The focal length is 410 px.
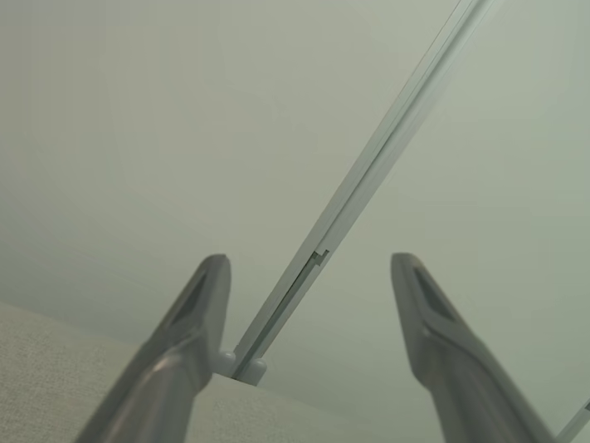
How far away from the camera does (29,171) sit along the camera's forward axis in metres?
0.604

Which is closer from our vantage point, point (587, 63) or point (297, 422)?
point (297, 422)

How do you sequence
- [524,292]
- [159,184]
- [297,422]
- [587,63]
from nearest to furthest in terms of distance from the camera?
[297,422], [159,184], [587,63], [524,292]

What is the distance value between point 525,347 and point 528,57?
26.95 inches

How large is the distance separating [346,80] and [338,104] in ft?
0.130

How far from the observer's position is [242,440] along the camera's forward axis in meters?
0.383

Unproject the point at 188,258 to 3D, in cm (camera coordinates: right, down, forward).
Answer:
(-17.7, 6.2, 70.3)

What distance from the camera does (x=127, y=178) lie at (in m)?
0.640

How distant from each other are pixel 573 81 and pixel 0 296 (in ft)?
3.564

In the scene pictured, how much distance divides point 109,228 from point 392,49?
0.540m

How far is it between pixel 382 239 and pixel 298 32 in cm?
39.9

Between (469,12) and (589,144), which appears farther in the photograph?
(589,144)

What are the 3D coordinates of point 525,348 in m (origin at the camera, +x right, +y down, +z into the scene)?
(0.585, 0.321, 0.984)

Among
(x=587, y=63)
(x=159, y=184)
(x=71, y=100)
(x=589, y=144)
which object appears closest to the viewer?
(x=71, y=100)

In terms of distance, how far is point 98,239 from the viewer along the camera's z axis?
65.8 cm

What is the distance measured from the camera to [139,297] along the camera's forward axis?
705 millimetres

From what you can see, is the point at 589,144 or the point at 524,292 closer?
the point at 589,144

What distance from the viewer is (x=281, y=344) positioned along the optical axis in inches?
32.42

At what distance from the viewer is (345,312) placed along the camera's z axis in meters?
0.832

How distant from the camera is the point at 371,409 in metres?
0.932

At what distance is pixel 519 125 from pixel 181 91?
627mm

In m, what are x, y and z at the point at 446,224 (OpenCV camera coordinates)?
(0.309, 0.006, 0.816)

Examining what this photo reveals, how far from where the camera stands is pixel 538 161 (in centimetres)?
81.6
